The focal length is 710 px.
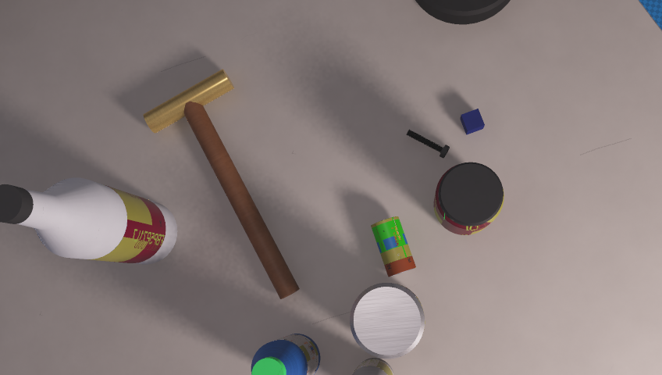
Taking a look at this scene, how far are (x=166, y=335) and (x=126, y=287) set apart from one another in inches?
2.95

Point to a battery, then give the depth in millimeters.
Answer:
(393, 246), 784 millimeters

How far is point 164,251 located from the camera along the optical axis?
32.56 inches

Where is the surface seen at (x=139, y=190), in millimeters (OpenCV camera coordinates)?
(-232, 3, 862)

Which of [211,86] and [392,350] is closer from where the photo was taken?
[392,350]

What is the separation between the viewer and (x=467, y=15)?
0.812m

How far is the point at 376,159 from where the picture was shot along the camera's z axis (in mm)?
833

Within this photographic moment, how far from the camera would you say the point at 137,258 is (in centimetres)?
78.0

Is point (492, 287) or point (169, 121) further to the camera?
point (169, 121)

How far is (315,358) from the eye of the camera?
0.773 metres

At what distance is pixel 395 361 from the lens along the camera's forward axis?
0.799 metres

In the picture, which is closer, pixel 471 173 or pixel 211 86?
pixel 471 173

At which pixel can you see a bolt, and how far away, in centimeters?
(429, 143), 81.8 centimeters

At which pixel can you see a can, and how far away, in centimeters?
(387,320), 69.8 centimeters

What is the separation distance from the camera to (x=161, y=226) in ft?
2.619

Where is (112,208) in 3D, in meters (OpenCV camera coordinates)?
(-0.206, 0.019, 0.669)

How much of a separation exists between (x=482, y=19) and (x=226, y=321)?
461mm

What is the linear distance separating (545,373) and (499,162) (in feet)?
0.782

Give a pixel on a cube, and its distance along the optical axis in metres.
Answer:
(472,121), 0.806 metres

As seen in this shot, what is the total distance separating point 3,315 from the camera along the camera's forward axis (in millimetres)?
861

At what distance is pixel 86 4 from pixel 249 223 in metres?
0.361
